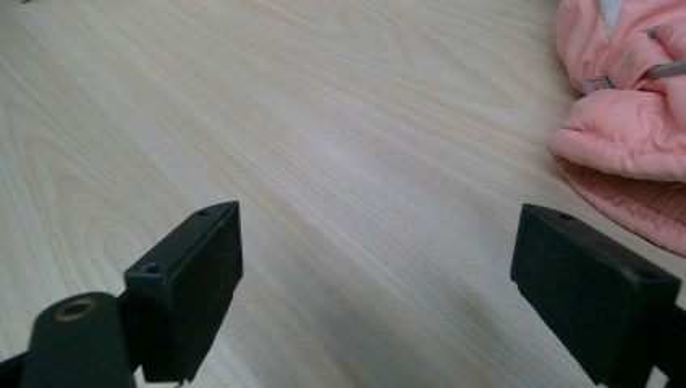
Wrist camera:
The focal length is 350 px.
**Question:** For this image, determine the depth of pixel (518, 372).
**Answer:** 10.7cm.

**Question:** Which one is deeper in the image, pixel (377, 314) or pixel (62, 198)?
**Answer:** Pixel (62, 198).

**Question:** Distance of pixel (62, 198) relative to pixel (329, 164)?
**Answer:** 13.0cm.

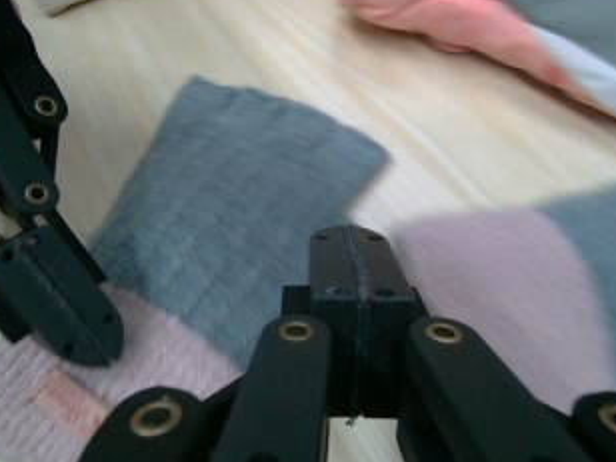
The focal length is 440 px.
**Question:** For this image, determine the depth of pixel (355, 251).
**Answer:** 8.8cm.

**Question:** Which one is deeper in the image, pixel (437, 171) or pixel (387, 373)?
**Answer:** Pixel (437, 171).

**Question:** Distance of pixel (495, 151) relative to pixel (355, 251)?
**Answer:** 11.7cm.

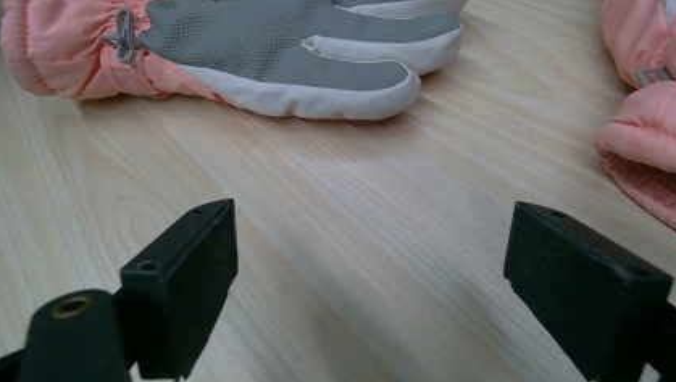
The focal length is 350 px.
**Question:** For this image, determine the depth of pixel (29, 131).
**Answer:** 19.0cm.

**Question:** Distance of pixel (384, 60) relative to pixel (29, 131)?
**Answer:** 19.4cm.

